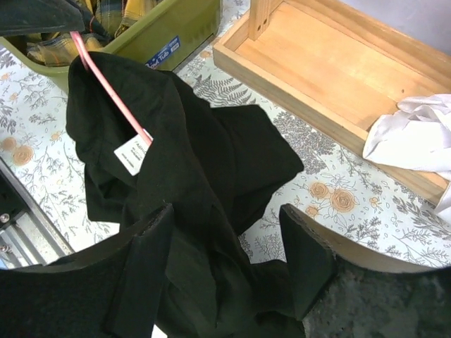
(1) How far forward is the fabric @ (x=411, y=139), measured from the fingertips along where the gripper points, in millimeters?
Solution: 216 millimeters ahead.
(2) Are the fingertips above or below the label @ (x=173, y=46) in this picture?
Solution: In the picture, the fingertips are below the label @ (x=173, y=46).
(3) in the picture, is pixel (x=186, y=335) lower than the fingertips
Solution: Yes.
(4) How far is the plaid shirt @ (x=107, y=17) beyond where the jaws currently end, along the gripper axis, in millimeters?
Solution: About 376 millimeters, forward only.
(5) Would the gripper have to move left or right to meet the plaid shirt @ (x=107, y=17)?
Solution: Left, as far as I can tell.
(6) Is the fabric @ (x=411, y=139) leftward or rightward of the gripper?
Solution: Right, that's it.
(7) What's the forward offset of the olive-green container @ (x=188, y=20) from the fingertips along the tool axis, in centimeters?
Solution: 41.1 centimeters along the approach axis.
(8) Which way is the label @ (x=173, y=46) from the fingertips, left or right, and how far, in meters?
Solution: Should be 0.096 meters left.
